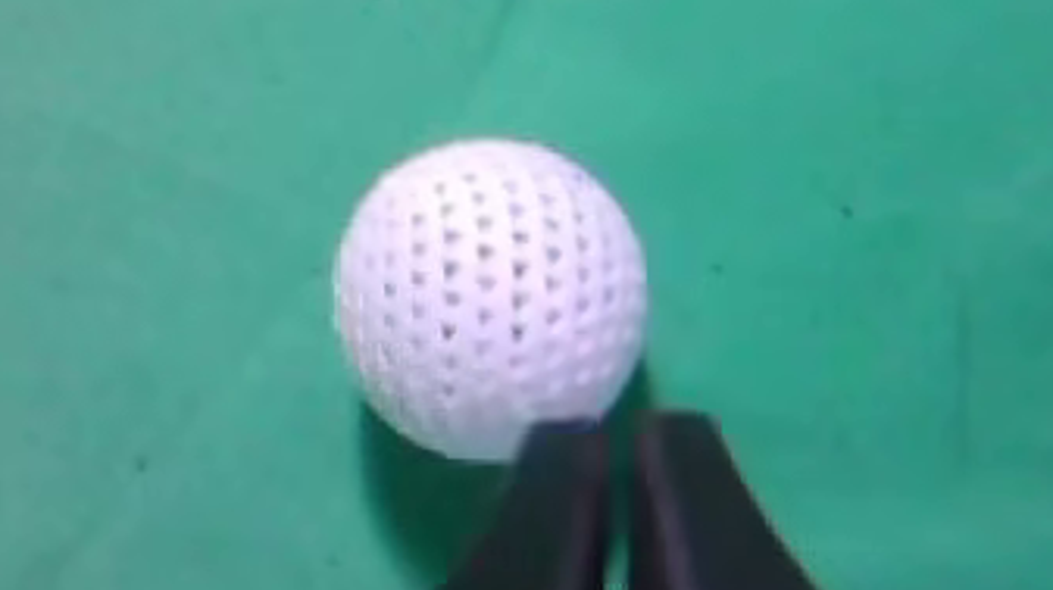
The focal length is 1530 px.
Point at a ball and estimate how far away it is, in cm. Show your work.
Location: (489, 270)
Endpoints: (348, 361), (631, 229)
Apparent size = √((631 - 348)² + (361 - 229)²) = 312 px
True size ≈ 3.8 cm
Distance = focal length · true size / apparent size = 1530 · 3.8 / 312 = 18.6 cm
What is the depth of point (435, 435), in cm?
18.3
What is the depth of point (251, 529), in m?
0.211
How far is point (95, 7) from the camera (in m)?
0.223
